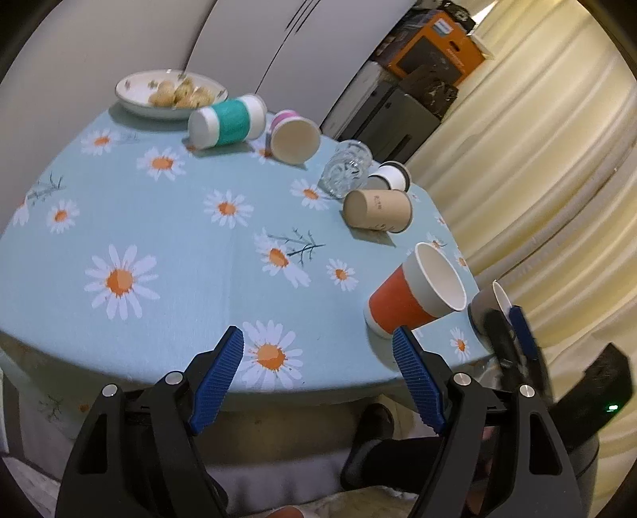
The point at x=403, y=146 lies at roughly 116.7 cm from the camera.
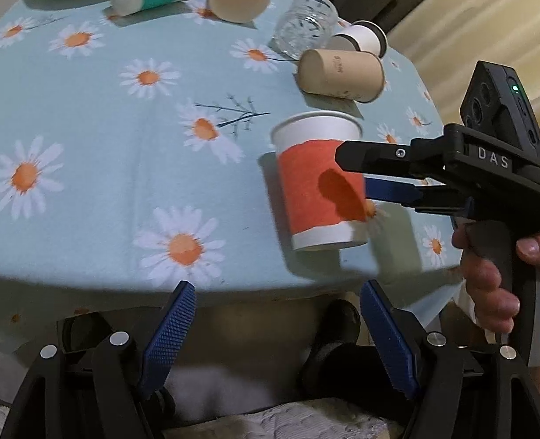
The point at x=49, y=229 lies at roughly 13.3 cm from the camera.
